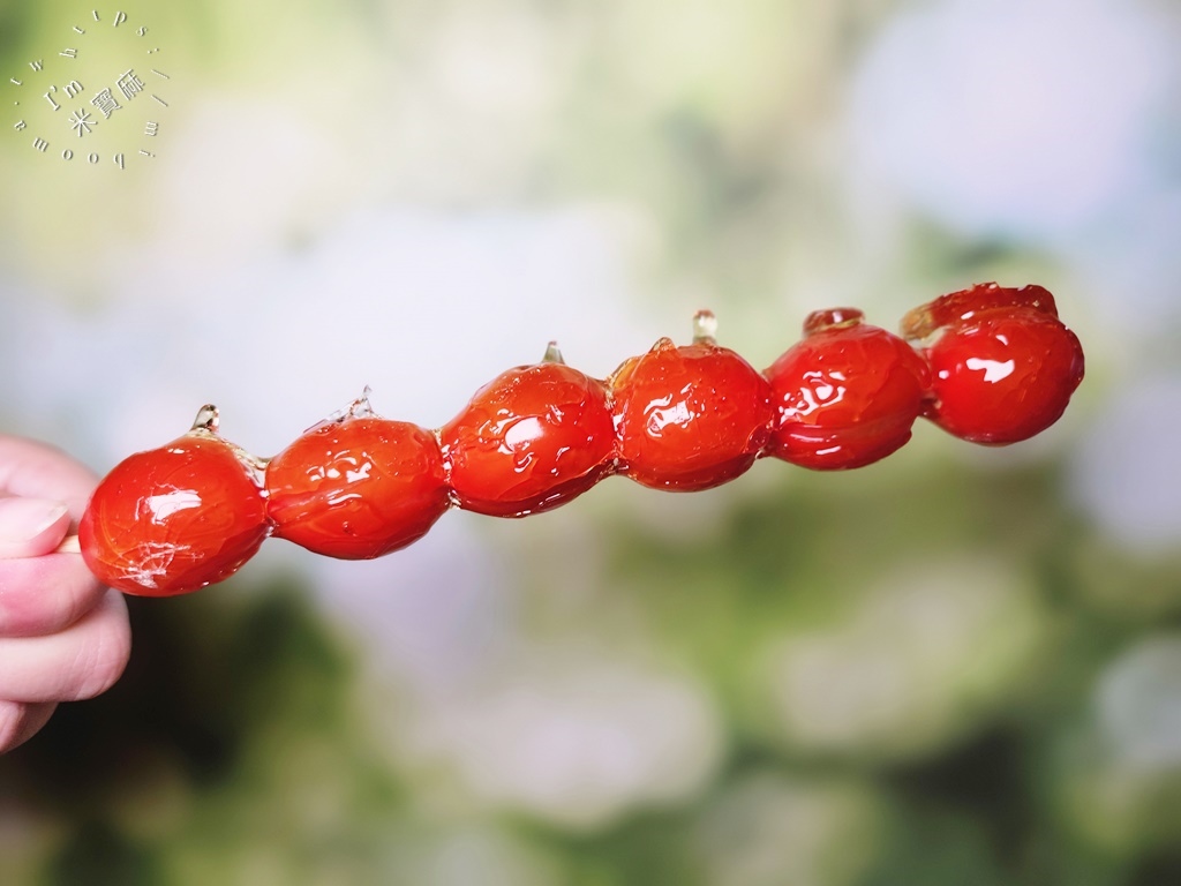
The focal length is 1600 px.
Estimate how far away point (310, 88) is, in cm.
37.1
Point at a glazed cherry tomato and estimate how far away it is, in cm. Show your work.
Pixel: (175, 515)
Edge pixels: (90, 570), (255, 465)
Apparent span = √((255 − 90)² + (570 − 465)²) = 196 px
Real span ≈ 3.4 cm
Depth = focal length × real span / apparent span = 1600 × 3.4 / 196 = 27.8 cm
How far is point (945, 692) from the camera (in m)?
0.43
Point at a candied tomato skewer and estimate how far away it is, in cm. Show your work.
Pixel: (587, 440)
Edge pixels: (62, 546), (1076, 340)
Apparent span = √((1076 − 62)² + (546 − 340)²) = 1035 px
Real span ≈ 18.8 cm
Depth = focal length × real span / apparent span = 1600 × 18.8 / 1035 = 29.1 cm
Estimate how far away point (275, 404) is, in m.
0.38
